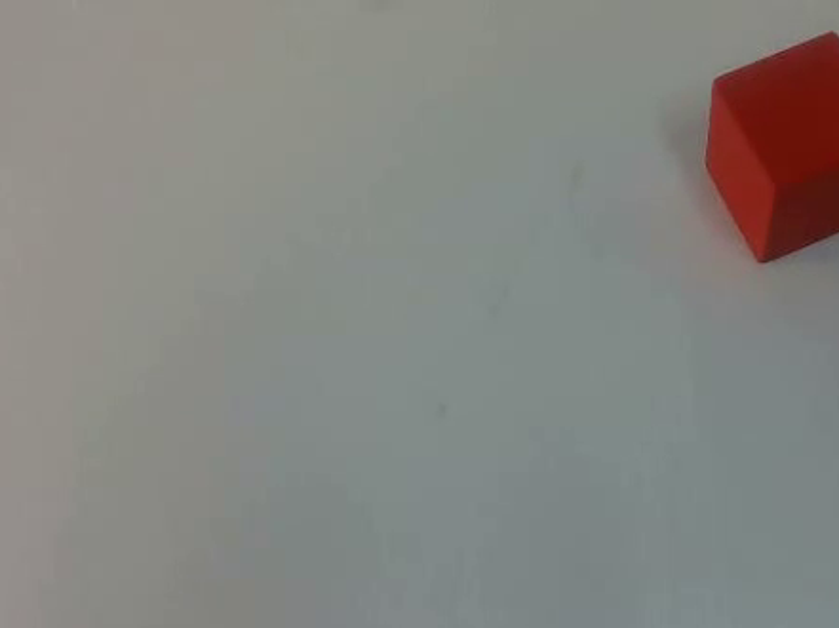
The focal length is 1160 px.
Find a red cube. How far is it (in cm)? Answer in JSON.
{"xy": [801, 137], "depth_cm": 39.1}
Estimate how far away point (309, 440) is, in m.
0.413
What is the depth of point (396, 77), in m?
0.470
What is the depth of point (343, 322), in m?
0.430
